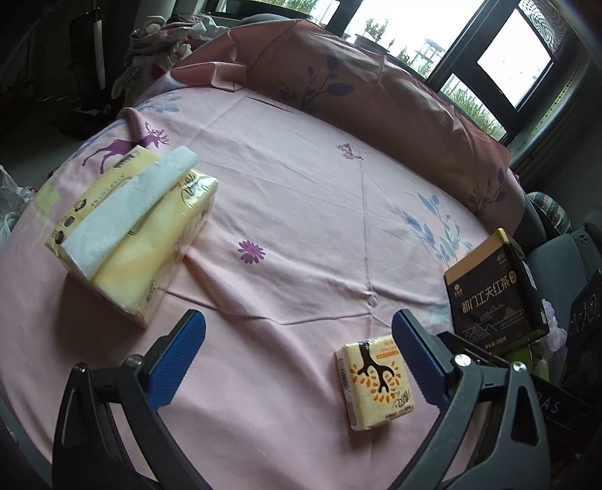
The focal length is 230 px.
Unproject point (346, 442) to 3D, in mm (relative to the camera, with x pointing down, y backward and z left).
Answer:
(155, -132, -35)

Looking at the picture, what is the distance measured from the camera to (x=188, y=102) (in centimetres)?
29.0

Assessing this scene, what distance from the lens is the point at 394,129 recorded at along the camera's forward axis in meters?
0.47

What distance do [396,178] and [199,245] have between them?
1.263 ft

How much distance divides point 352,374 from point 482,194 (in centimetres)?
68.3

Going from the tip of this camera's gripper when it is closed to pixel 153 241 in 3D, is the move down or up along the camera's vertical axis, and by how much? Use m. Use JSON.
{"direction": "up", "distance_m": 0.038}

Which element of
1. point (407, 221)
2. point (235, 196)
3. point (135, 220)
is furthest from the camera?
point (407, 221)

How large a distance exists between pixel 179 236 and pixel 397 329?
0.14 m

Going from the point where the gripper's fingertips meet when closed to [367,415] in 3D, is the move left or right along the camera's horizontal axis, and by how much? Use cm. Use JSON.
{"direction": "right", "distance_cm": 4.8}

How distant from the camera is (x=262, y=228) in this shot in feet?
0.73

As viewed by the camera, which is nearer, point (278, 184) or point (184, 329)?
point (184, 329)

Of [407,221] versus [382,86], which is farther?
[382,86]

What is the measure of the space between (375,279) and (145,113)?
0.39 m

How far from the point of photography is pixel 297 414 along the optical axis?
137mm

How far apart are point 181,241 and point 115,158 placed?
0.16 meters

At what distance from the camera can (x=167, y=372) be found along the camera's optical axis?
2.72 inches

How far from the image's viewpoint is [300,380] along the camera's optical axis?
154 millimetres

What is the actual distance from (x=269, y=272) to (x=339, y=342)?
87 millimetres

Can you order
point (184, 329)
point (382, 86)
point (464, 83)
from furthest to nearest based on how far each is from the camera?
point (464, 83)
point (382, 86)
point (184, 329)

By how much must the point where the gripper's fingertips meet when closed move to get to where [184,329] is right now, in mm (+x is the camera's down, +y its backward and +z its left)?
(2, 41, 52)

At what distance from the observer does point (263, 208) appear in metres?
0.24

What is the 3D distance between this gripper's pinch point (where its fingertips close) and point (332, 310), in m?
0.08

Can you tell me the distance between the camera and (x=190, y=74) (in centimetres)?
31.5

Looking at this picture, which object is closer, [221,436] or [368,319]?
[221,436]

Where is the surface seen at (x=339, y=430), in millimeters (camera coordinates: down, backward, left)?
(144, -138, -30)

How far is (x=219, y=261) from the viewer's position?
18.6 cm

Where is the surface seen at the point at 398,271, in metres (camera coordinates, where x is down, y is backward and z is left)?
(0.030, -0.268, -0.120)
